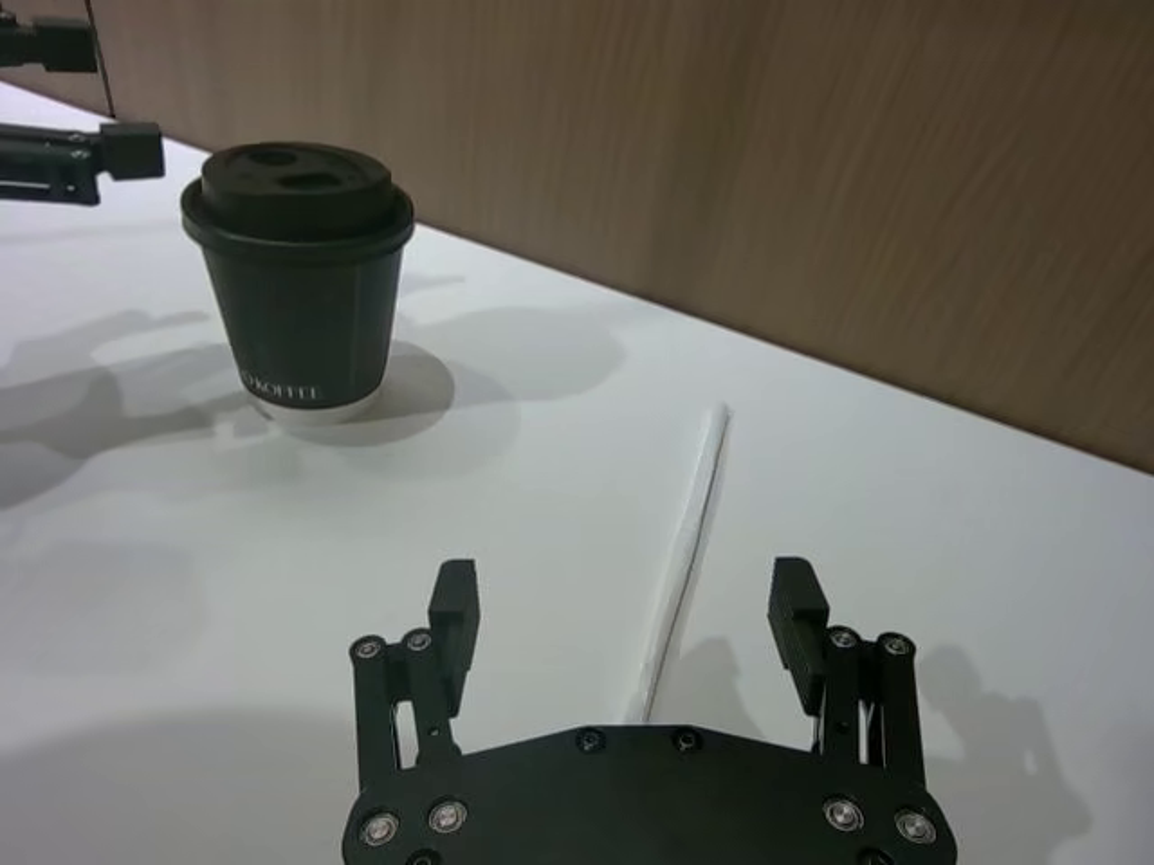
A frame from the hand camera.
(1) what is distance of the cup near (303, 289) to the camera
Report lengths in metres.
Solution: 0.270 m
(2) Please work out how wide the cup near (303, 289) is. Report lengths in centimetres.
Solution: 7.2 cm
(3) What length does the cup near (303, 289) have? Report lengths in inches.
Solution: 4.5 in
